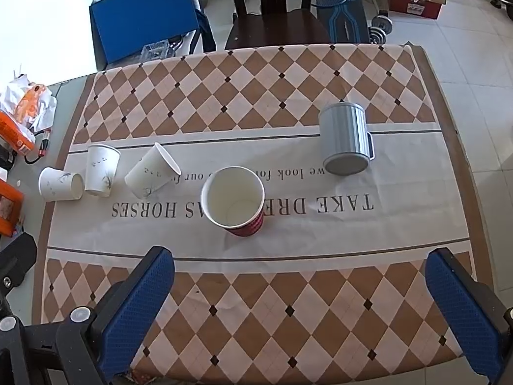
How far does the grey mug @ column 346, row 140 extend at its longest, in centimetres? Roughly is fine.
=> roughly 12 cm
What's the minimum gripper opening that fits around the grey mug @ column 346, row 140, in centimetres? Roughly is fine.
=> roughly 9 cm
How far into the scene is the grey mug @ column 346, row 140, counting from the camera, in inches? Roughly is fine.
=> roughly 19 in
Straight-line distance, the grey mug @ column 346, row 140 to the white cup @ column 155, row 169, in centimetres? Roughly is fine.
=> roughly 33 cm
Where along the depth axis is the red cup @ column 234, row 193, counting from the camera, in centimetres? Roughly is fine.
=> roughly 47 cm
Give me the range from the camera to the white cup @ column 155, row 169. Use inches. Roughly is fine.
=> roughly 19 in
